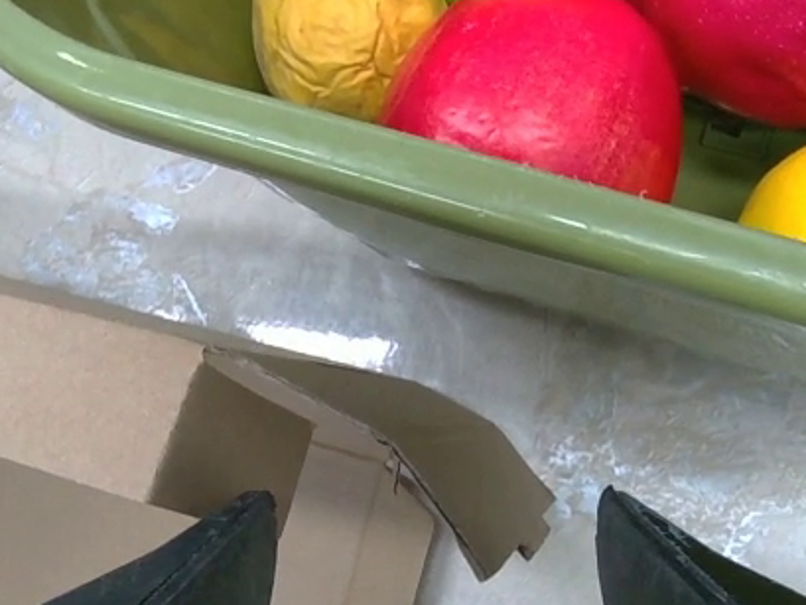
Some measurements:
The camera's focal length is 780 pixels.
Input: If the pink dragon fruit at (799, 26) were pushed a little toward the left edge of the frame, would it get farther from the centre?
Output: no
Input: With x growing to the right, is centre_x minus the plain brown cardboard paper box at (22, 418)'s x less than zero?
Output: no
